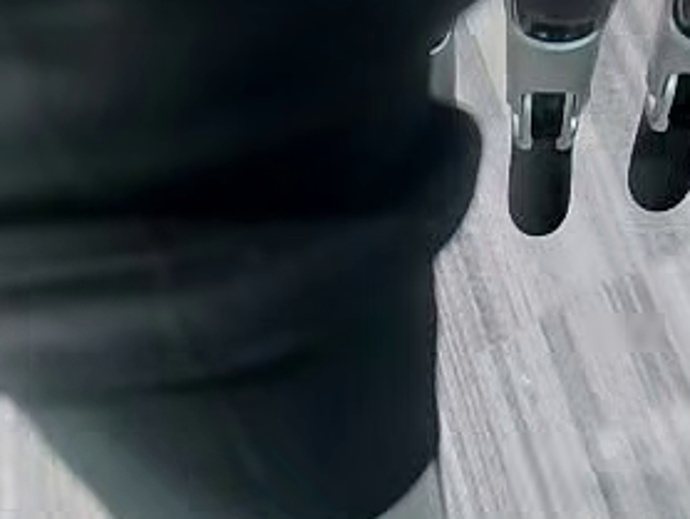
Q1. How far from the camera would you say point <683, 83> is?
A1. That's 13.0cm.

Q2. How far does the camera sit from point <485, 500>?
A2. The camera is 60.1cm from point <485, 500>.

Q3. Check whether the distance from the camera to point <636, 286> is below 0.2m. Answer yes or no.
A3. no

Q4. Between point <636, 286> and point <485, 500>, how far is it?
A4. About 21.9cm.

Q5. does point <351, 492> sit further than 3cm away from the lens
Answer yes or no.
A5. yes

